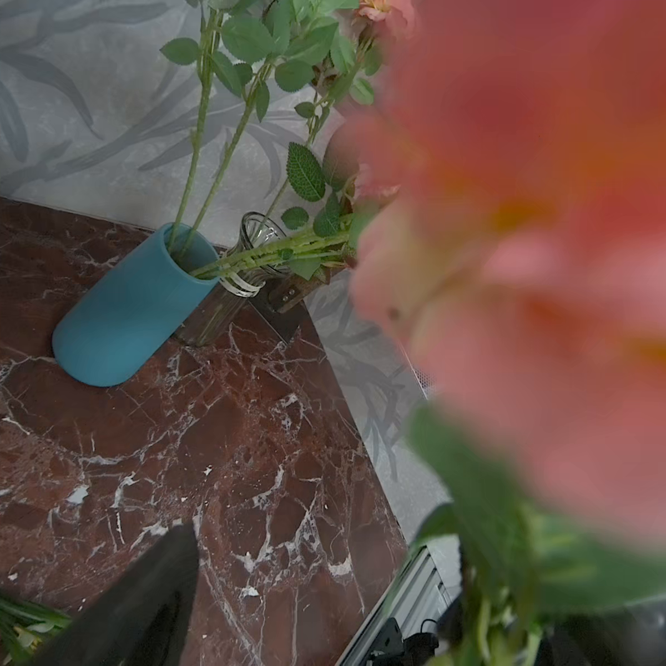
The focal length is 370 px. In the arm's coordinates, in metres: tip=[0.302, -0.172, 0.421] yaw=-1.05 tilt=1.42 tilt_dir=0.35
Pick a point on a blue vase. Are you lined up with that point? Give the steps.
Blue vase: at (129, 311)
Spot straight below the gripper: left of the picture
Offset right in the picture ≈ -0.055 m, ignoring height (the point only appears right of the landing spot because of the viewpoint)
Offset up in the picture ≈ 0.269 m
Picture right, in the arm's axes = (cos(yaw), sin(yaw)) = (cos(-1.05), sin(-1.05)) = (0.498, -0.867)
Picture up, in the arm's axes = (-sin(yaw), cos(yaw)) = (0.867, 0.498)
Move = offset right × picture right + offset up × picture up = -0.055 × (0.498, -0.867) + 0.269 × (0.867, 0.498) = (0.206, 0.182) m
New position = tip + move = (0.302, -0.172) + (0.206, 0.182) = (0.508, 0.010) m
Length of the move = √(0.206² + 0.182²) = 0.275 m
Lined up (within 0.02 m)? 0.275 ≥ 0.02, so no
